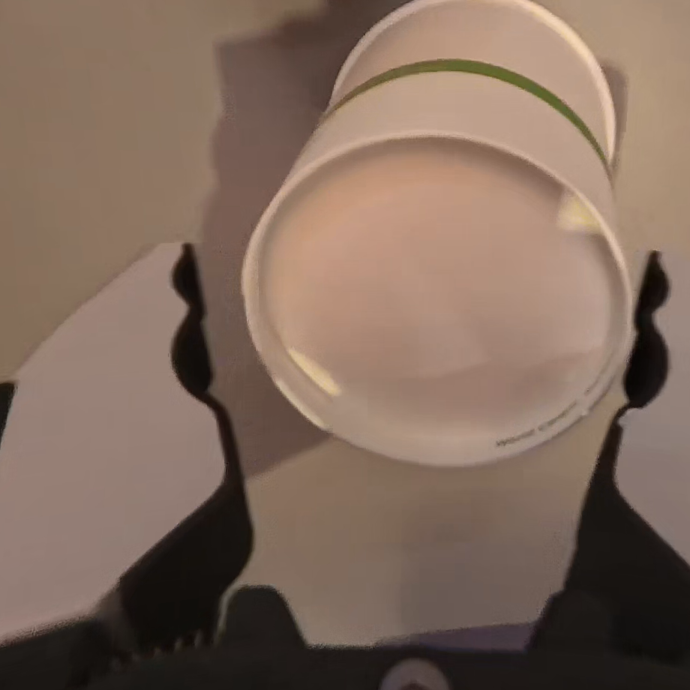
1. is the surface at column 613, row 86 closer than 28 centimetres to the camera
yes
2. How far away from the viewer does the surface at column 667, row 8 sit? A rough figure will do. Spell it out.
fifteen centimetres
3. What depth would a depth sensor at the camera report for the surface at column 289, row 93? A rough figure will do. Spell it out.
nineteen centimetres
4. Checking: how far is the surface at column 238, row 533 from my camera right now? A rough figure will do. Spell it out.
eight centimetres
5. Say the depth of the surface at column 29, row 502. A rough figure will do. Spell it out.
eight centimetres
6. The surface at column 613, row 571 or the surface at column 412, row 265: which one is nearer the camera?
the surface at column 613, row 571
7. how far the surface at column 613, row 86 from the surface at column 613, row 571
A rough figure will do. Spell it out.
fifteen centimetres
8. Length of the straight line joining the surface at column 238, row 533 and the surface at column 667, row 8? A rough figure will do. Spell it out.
seventeen centimetres
